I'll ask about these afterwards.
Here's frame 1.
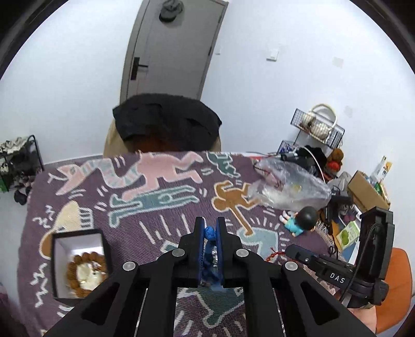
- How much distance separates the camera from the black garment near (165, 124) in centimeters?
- 62.8 cm
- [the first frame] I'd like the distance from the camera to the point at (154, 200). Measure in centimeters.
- 36.3 cm
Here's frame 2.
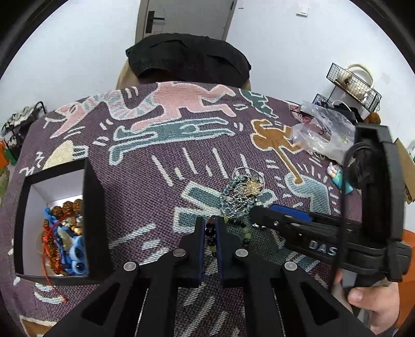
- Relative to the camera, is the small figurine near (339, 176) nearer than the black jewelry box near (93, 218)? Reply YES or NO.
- NO
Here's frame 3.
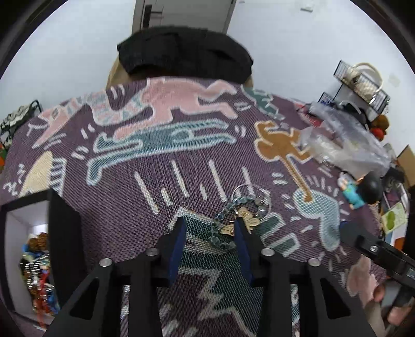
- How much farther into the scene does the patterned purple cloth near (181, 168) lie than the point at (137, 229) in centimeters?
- 5.4 cm
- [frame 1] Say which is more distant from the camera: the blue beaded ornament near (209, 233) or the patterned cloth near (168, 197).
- the patterned cloth
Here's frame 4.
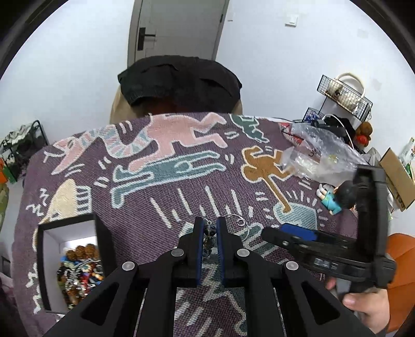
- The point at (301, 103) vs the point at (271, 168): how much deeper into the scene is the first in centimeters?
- 40.6 cm
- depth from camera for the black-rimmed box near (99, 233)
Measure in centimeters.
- 14.2 cm
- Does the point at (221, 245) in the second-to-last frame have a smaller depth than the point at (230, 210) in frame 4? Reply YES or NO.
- YES
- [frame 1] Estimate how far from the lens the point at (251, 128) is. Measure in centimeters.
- 114.0 cm
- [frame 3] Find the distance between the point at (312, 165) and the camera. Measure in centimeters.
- 26.7 cm
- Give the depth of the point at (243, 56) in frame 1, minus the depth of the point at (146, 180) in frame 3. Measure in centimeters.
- 84.7 cm
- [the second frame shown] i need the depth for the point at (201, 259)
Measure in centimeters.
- 7.6 cm
